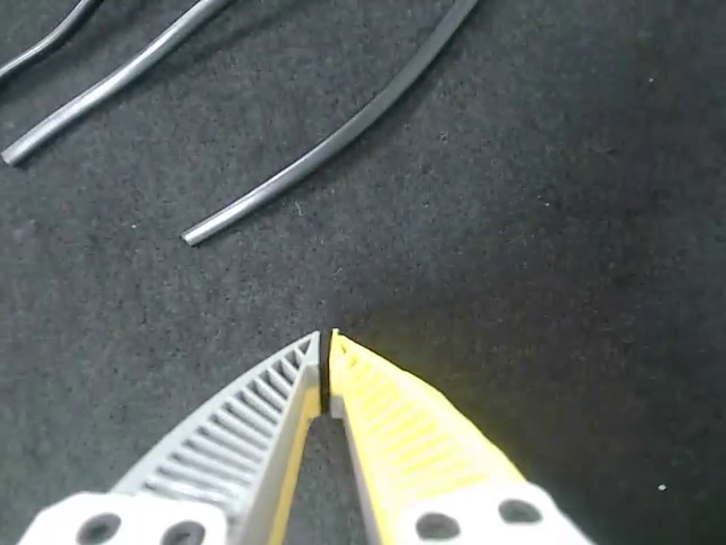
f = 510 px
<question>Is it point column 145, row 311 or point column 439, row 517 that's closer to the camera? Answer in a sentence.</question>
<answer>That would be point column 439, row 517.</answer>
<question>Point column 85, row 57 is how far from the camera? Answer in a sentence.</question>
<answer>It's roughly 14.6 cm from the lens.</answer>
<question>Estimate the camera's range to point column 145, row 175. Tell me briefly.</question>
<answer>Close to 14.2 cm.</answer>
<question>From the camera, how far is point column 216, row 209? Tell me briefly.</question>
<answer>Close to 13.9 cm.</answer>
<question>What is the depth value of point column 77, row 201? Tell me briefly.</question>
<answer>14.4 cm from the camera.</answer>
